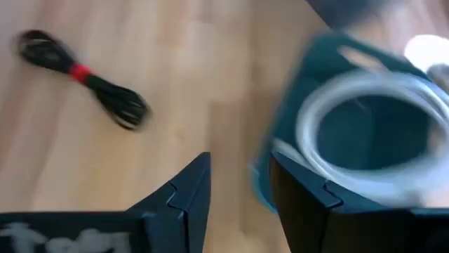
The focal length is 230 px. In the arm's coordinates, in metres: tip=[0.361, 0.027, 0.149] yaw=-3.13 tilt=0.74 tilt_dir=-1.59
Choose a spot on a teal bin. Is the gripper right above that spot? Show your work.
Teal bin: pixel (365, 120)
Where the gripper would land: (228, 194)
Gap right in the picture ≈ 0.175 m
Gap up in the picture ≈ 0.091 m
Picture right, in the arm's axes = (cos(yaw), sin(yaw)) = (cos(-3.13), sin(-3.13)) = (-1.000, -0.012)
Picture up, in the arm's axes = (-sin(yaw), cos(yaw)) = (0.012, -1.000)
Move = gap right × picture right + gap up × picture up = 0.175 × (-1.000, -0.012) + 0.091 × (0.012, -1.000) = (-0.174, -0.093) m
Goal = tip + move = (0.361, 0.027) + (-0.174, -0.093) = (0.187, -0.066) m
Length of the move = √((-0.174)² + (-0.093)²) = 0.197 m
Lined up (within 0.02 m)? 0.197 ≥ 0.02, so no
